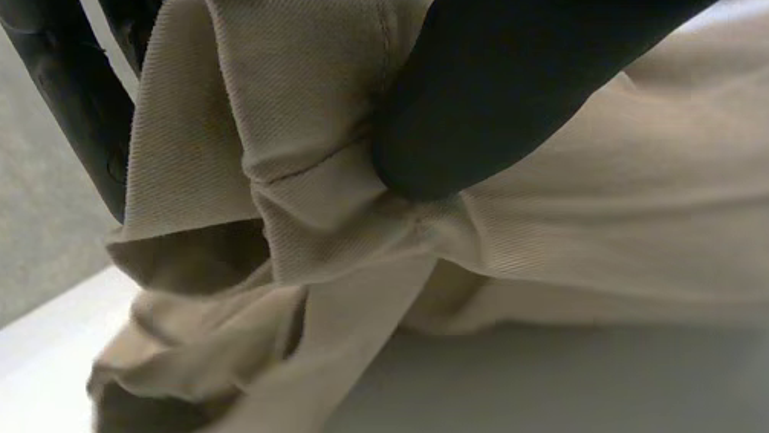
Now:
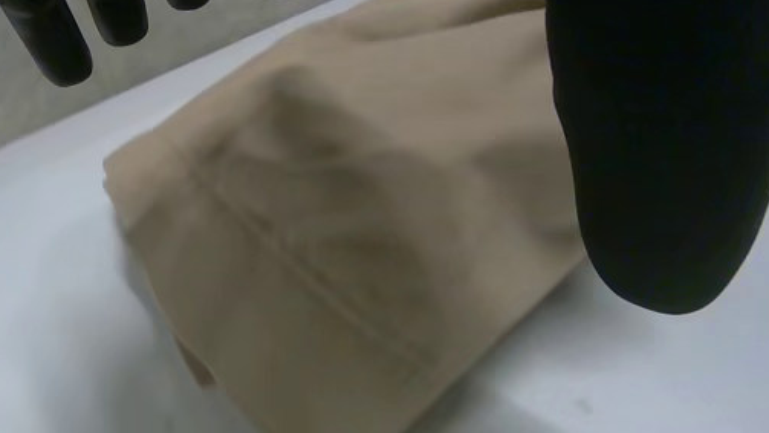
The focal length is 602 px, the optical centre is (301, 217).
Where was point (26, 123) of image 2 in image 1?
[87, 267]
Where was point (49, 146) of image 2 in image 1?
[109, 289]
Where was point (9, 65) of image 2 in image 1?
[73, 220]
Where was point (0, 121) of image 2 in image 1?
[66, 268]
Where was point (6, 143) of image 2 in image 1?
[71, 285]
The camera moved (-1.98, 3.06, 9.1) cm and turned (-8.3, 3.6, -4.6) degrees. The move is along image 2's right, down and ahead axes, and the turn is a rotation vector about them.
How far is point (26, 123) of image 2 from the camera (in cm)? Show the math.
Same point in image 1: (87, 267)
Lens distortion: small
Corrected for the turn = (87, 267) rotated by (8.3, -3.6, 4.6) degrees = (43, 161)
Parallax in y = 161 - 123 = 38 px
Pixels from centre = 161 - 217 = -56 px
Depth = (focal length · move down - pixels from centre · move ahead) / parallax = (602 · 3.06 - (-56) · 9.1) / 38 = (1842.12 - (-509.6)) / 38 = 2351.72 / 38 = 61.9 cm
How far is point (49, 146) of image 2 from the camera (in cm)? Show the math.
Same point in image 1: (109, 289)
Lens distortion: small
Corrected for the turn = (109, 289) rotated by (8.3, -3.6, 4.6) degrees = (66, 185)
Parallax in y = 185 - 146 = 39 px
Pixels from centre = 185 - 217 = -32 px
Depth = (focal length · move down - pixels from centre · move ahead) / parallax = (602 · 3.06 - (-32) · 9.1) / 39 = (1842.12 - (-291.2)) / 39 = 2133.32 / 39 = 54.7 cm
